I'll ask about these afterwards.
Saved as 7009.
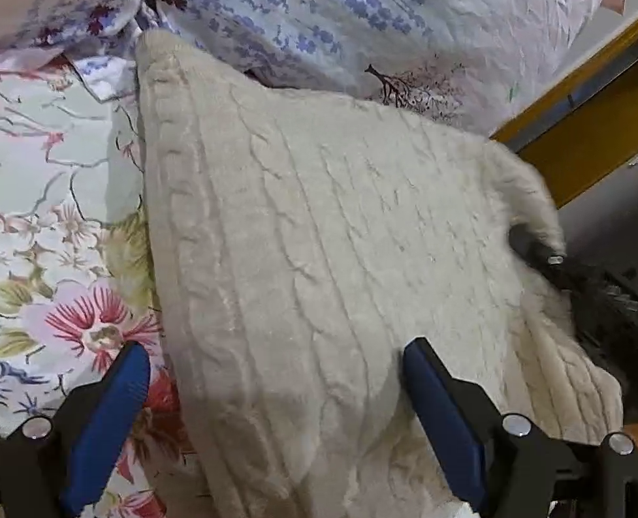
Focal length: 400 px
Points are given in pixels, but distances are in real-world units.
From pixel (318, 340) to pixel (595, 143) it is 1.726 m.
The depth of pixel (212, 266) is 0.120 m.
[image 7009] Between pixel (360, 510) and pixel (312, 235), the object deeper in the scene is pixel (312, 235).
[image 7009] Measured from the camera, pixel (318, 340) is 0.119 m away.
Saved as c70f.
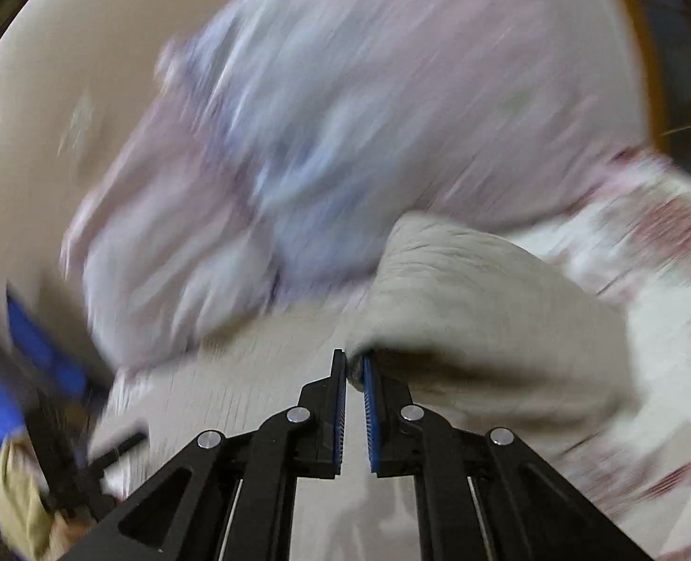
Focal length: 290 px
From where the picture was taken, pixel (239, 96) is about 0.241 m away.
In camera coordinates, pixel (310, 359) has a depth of 0.288 m.
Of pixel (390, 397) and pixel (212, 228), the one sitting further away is pixel (212, 228).
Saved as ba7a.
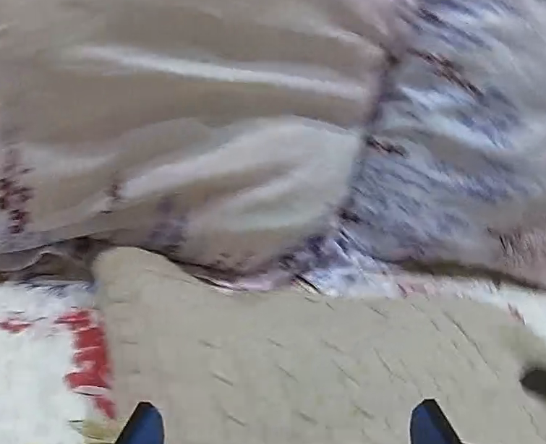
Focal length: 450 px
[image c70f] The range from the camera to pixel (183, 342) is 0.383 m.
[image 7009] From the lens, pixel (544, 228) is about 0.240 m away.
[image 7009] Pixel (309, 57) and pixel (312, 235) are 0.165 m apart.
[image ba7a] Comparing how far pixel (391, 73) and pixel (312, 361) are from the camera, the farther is pixel (391, 73).
